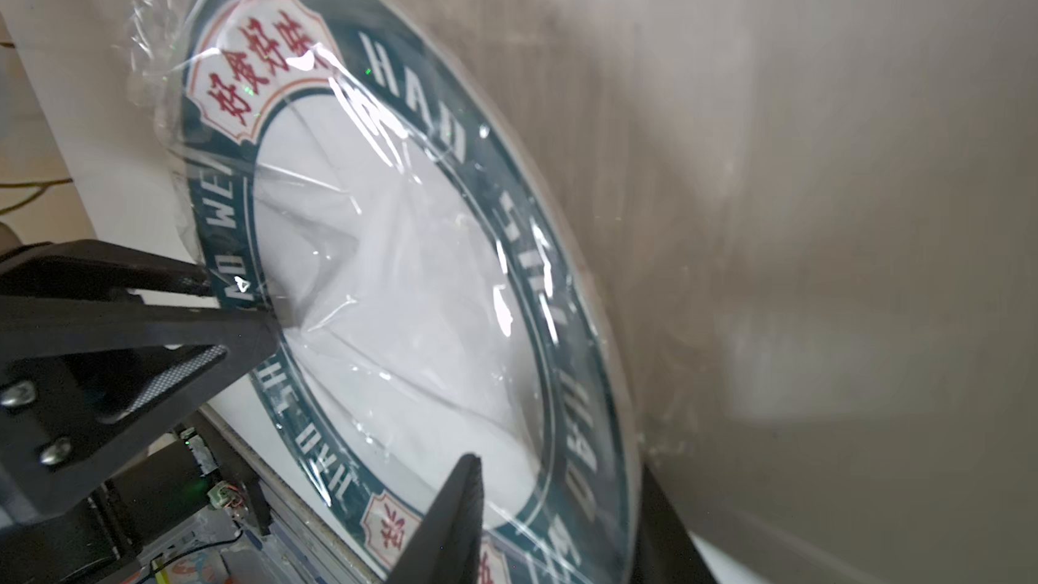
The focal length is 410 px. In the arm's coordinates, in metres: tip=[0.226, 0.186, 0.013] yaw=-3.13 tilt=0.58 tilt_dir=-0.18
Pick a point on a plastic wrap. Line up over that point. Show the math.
Plastic wrap: pixel (374, 217)
Spot straight below the gripper: (543, 479)
Gap right in the picture ≈ -0.052 m
Gap up in the picture ≈ 0.050 m
Picture right, in the arm's axes = (cos(yaw), sin(yaw)) = (cos(-3.13), sin(-3.13)) = (-1.000, -0.012)
Picture up, in the arm's axes = (-sin(yaw), cos(yaw)) = (0.012, -1.000)
Move = gap right × picture right + gap up × picture up = -0.052 × (-1.000, -0.012) + 0.050 × (0.012, -1.000) = (0.053, -0.049) m
New position = tip + move = (0.226, 0.186) + (0.053, -0.049) = (0.279, 0.137) m
Distance to move = √(0.053² + (-0.049)²) = 0.072 m
Lined up before moving (within 0.02 m)? 0.072 ≥ 0.02, so no
